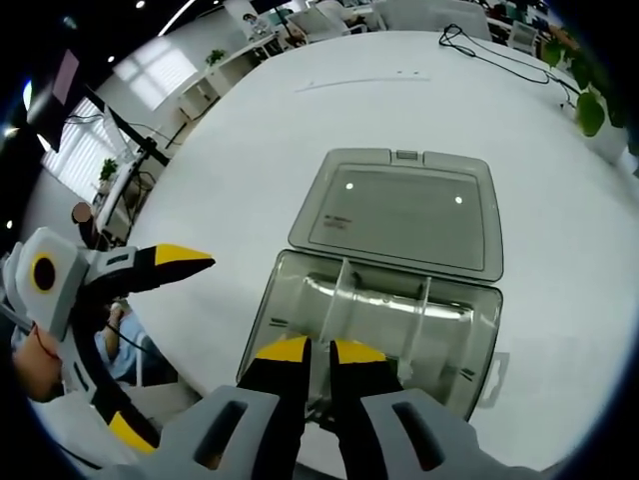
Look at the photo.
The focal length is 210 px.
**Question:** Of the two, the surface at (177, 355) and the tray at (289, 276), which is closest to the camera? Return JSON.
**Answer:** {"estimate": "tray at (289, 276)"}

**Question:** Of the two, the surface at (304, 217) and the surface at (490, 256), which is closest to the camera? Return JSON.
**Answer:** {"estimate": "surface at (490, 256)"}

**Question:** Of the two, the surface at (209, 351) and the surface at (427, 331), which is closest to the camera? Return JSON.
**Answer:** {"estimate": "surface at (427, 331)"}

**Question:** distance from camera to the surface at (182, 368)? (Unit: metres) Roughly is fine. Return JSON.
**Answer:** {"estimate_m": 0.20}

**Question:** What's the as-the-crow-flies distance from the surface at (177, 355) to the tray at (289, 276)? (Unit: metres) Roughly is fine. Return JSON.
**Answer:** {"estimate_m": 0.22}

